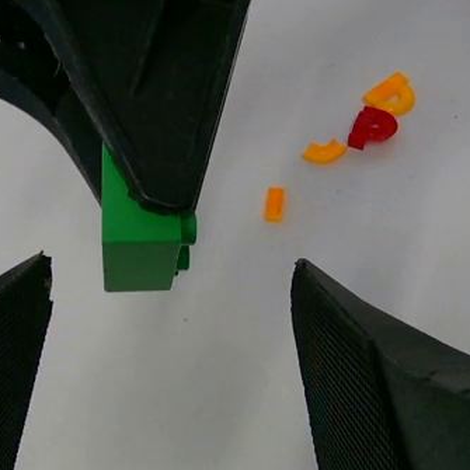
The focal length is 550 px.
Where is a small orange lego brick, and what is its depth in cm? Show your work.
Position in the image: (321, 155)
Edges: (302, 156), (347, 148)
Size in the image = √((347 − 302)² + (156 − 148)²) = 46 px
Physical size ≈ 4.5 cm
Depth = focal length × physical size ÷ size in the image = 550 × 4.5 ÷ 46 = 53.8 cm
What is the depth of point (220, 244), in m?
0.508
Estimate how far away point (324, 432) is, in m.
0.112
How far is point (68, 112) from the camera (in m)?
0.205
